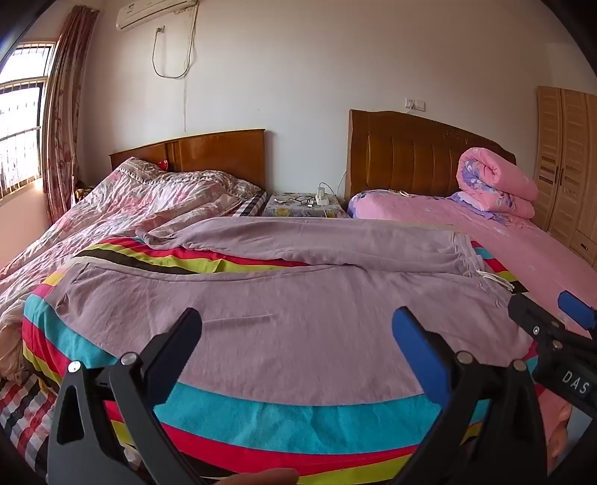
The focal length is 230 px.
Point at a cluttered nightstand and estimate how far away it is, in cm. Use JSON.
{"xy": [287, 204], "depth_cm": 148.9}
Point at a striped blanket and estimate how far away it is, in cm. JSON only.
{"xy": [235, 435], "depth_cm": 15.9}
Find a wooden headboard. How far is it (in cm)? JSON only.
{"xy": [411, 154], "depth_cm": 143.8}
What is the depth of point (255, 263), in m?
0.437
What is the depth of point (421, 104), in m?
1.392
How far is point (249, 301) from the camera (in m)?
0.334
